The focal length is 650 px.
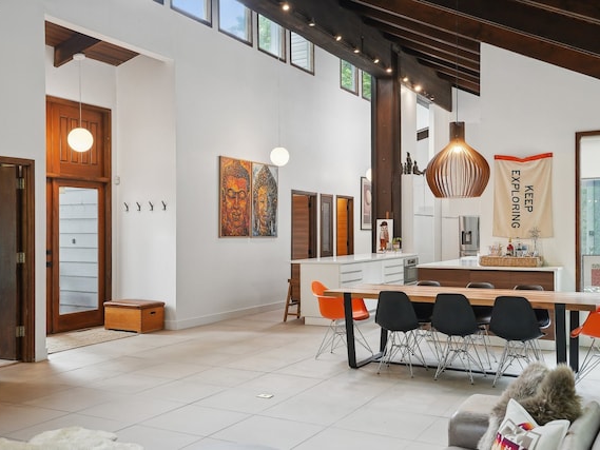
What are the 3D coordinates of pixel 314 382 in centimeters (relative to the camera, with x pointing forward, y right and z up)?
(581, 13, -141)

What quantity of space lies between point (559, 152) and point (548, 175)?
30cm

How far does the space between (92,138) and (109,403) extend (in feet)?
13.6

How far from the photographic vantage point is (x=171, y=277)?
8.68 m

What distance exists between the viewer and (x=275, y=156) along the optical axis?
33.0 feet

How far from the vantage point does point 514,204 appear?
8.24 meters

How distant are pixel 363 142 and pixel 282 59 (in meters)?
3.58

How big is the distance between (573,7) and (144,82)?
5.64 meters

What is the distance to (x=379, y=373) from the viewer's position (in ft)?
20.2

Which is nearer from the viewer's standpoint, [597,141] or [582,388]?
[582,388]

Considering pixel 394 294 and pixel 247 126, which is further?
pixel 247 126

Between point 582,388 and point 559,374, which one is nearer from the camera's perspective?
point 559,374

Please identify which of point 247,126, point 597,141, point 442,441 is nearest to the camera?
point 442,441

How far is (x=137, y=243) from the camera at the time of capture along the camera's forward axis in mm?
8967

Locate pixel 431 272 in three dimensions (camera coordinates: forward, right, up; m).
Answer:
(8.05, 1.63, -0.59)

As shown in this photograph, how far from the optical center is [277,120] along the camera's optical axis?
10.9m

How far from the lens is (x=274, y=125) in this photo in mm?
10861

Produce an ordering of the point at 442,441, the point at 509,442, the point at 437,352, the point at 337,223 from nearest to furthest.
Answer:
the point at 509,442 → the point at 442,441 → the point at 437,352 → the point at 337,223

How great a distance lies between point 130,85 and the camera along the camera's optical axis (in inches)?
354

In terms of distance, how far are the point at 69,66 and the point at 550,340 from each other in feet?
22.5

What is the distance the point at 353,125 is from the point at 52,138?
6.97 m

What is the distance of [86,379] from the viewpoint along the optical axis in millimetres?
5898

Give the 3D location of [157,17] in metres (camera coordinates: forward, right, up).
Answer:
(8.42, -1.86, 2.72)
